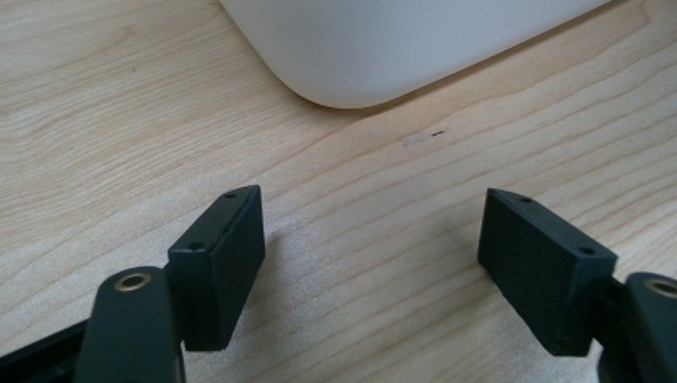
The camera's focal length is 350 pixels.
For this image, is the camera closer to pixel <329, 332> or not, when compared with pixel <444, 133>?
yes
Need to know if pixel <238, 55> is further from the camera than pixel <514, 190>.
yes
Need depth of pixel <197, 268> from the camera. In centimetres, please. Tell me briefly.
Roughly 6cm.
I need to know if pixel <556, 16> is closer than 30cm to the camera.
yes
